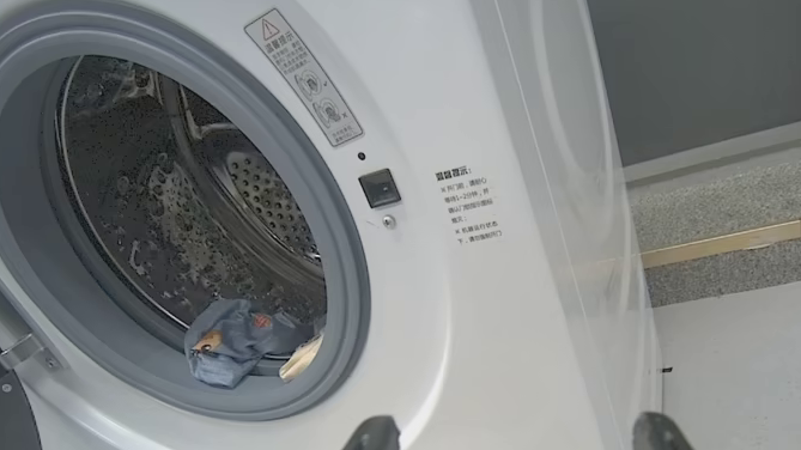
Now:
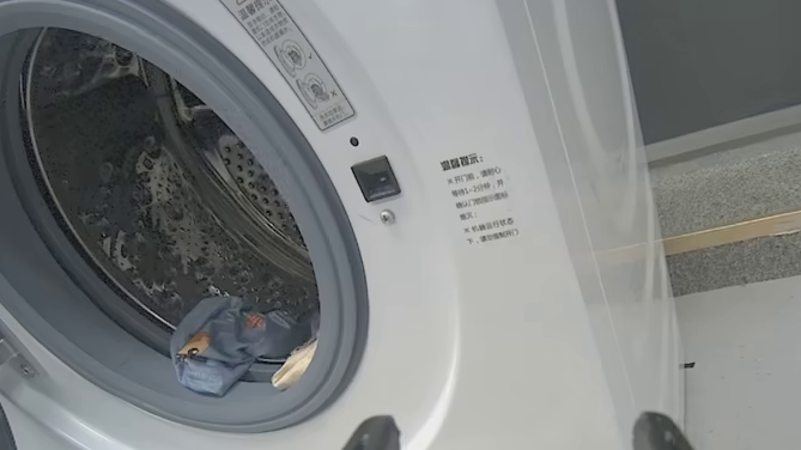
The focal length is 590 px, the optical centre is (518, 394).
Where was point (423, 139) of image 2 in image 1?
[421, 153]
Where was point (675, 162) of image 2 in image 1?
[655, 181]
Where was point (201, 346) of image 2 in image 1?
[213, 343]
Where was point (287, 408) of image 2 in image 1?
[292, 398]
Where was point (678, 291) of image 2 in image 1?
[656, 302]
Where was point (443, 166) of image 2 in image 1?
[437, 177]
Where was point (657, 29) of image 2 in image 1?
[639, 57]
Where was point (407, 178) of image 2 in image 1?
[406, 187]
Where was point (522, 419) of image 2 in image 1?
[506, 401]
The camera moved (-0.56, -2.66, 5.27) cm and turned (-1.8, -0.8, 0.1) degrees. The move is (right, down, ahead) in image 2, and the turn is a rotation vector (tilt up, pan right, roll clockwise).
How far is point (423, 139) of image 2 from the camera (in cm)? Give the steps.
In image 1: (421, 153)
Lens distortion: small
Corrected for the turn = (421, 153) rotated by (1.8, 0.8, -0.1) degrees = (428, 132)
Shift in y = 132 − 139 = -7 px, too small to triangulate
Depth ≈ 30.4 cm
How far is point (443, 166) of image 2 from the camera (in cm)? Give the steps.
In image 1: (437, 177)
Lens distortion: small
Corrected for the turn = (437, 177) rotated by (1.8, 0.8, -0.1) degrees = (444, 156)
Shift in y = 156 − 166 = -10 px
Pixels from centre = 156 − 394 = -238 px
Depth = (focal length × move down − pixels from centre × move ahead) / shift = (590 × (-2.66) − (-238) × 5.27) / (-10) = (-1569.4 − (-1254.26)) / (-10) = -315.14 / (-10) = 31.5 cm
